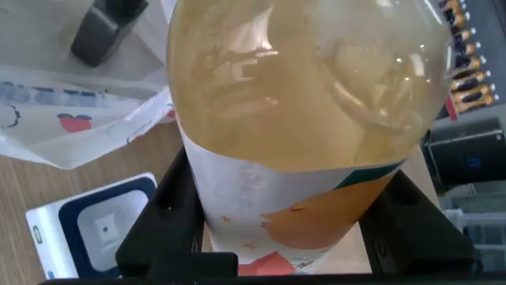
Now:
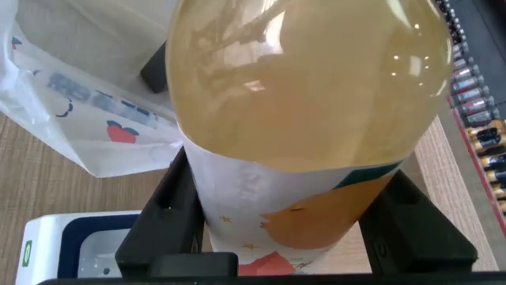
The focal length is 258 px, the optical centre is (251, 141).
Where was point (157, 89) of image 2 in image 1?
[95, 62]
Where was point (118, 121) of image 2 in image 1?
[67, 112]
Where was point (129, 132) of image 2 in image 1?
[82, 119]
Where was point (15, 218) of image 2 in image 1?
[14, 213]
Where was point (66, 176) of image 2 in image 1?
[41, 169]
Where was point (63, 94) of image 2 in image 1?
[4, 101]
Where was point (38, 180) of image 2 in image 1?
[18, 179]
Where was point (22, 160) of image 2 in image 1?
out of view
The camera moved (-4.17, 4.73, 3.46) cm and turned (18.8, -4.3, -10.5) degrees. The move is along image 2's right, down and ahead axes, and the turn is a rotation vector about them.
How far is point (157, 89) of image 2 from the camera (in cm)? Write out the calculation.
In image 1: (95, 62)
Lens distortion: small
Corrected for the turn = (95, 62) rotated by (-18.8, 4.3, 10.5) degrees = (136, 127)
Disparity in y = 127 - 89 = 38 px
Pixels from centre = 127 - 141 = -14 px
Depth = (focal length * move down - pixels from centre * move ahead) / disparity = (258 * 4.73 - (-14) * 3.46) / 38 = (1220.34 - (-48.44)) / 38 = 1268.78 / 38 = 33.4 cm
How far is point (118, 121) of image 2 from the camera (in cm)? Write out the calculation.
In image 1: (67, 112)
Lens distortion: small
Corrected for the turn = (67, 112) rotated by (-18.8, 4.3, 10.5) degrees = (96, 166)
Disparity in y = 166 - 121 = 45 px
Pixels from centre = 166 - 141 = 25 px
Depth = (focal length * move down - pixels from centre * move ahead) / disparity = (258 * 4.73 - 25 * 3.46) / 45 = (1220.34 - 86.5) / 45 = 1133.84 / 45 = 25.2 cm
